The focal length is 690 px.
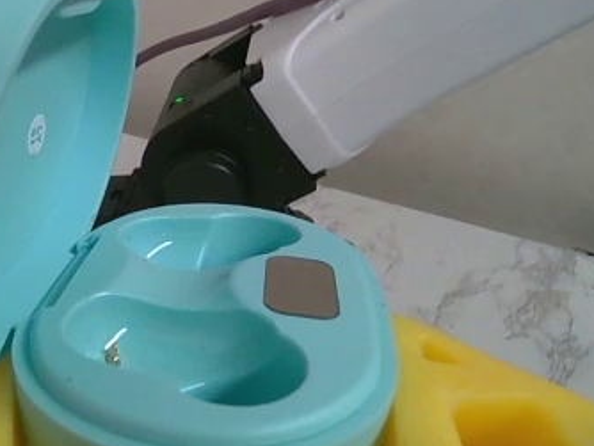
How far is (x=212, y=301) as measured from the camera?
86 mm

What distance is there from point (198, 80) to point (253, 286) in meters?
0.22

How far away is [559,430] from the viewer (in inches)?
2.99

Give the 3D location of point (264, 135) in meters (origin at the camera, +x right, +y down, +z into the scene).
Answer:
(-0.013, -0.035, 0.275)

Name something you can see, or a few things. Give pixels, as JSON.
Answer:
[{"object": "teal charging case", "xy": [205, 397]}]

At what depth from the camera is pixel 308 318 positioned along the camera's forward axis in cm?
8.3

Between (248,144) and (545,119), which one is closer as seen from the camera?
(248,144)

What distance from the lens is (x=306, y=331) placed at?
0.263ft

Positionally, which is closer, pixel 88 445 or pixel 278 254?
pixel 88 445

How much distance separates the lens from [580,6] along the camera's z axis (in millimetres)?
250

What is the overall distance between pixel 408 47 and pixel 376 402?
0.21 meters

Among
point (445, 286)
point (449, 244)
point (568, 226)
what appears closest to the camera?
point (445, 286)

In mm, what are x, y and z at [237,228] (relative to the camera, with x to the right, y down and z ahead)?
(-9, 1, 107)

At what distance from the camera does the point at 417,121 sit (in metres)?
0.74

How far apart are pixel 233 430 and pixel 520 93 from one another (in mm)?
682

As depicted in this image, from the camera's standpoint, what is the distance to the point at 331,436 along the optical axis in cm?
6.9

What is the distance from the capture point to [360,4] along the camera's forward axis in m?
0.26

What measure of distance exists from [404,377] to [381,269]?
56.5 centimetres
